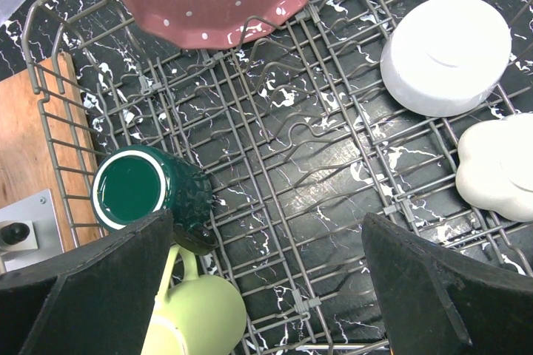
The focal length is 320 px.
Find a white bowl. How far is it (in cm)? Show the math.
Location: (446, 55)
Edges: (399, 24), (494, 86)
Size in the image = √((494 - 399)² + (86 - 24)²) = 113 px
Real size ≈ 9.9 cm
Distance = focal length · real size / size in the image = 320 · 9.9 / 113 = 28.0 cm
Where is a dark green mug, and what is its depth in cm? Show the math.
Location: (146, 181)
Edges: (92, 185), (211, 193)
Size in the image = √((211 - 92)² + (193 - 185)²) = 119 px
Real size ≈ 11.0 cm
Distance = focal length · real size / size in the image = 320 · 11.0 / 119 = 29.6 cm
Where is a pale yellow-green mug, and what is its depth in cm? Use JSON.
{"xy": [197, 325], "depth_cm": 24.7}
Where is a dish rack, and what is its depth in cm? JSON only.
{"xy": [275, 110], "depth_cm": 35.4}
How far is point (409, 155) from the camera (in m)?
0.32
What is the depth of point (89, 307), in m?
0.08
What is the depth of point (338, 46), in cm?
35.0
